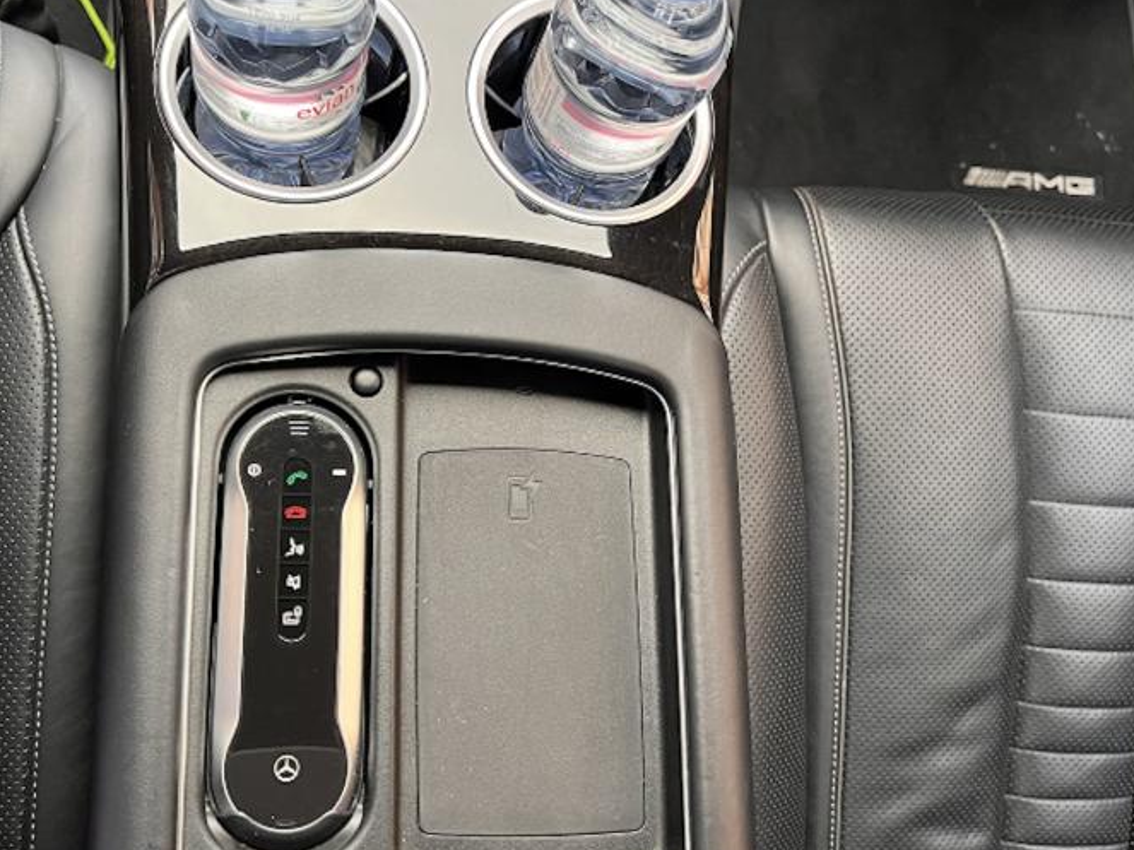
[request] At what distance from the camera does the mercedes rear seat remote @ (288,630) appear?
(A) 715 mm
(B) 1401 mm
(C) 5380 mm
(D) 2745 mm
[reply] A
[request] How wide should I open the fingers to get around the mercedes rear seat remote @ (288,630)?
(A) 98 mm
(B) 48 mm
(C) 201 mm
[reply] B
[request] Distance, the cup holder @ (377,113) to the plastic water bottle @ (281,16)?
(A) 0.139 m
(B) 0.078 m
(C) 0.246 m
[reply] B
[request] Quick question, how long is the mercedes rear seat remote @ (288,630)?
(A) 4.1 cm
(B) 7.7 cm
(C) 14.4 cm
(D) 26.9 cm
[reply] C
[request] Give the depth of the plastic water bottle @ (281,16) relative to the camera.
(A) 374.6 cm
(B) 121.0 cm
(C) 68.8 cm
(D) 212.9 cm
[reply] C
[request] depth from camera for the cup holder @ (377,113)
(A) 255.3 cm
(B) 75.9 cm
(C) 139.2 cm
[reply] B
